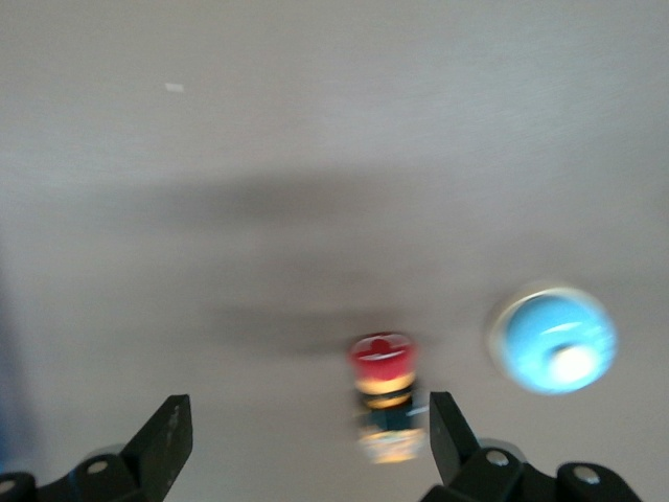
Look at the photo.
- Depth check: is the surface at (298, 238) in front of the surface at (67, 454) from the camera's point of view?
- yes
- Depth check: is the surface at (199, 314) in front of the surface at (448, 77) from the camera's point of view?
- no
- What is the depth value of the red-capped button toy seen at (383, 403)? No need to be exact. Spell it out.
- twenty-five centimetres
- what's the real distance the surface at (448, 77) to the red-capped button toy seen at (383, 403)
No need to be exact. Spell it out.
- twenty centimetres
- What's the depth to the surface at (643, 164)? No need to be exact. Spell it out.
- twenty-three centimetres
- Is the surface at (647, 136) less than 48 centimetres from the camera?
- yes
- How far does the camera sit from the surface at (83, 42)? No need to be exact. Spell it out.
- twenty-four centimetres
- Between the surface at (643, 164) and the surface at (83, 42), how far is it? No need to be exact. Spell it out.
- thirty-four centimetres
